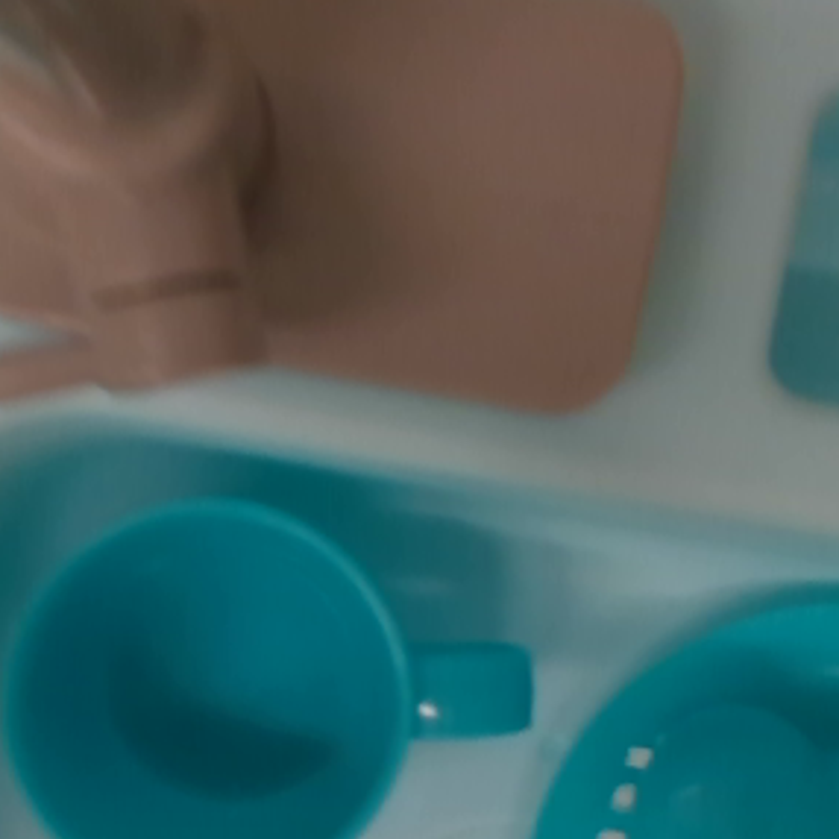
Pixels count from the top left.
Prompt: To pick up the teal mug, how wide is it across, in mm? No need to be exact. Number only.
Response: 58

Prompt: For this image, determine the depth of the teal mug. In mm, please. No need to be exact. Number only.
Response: 294

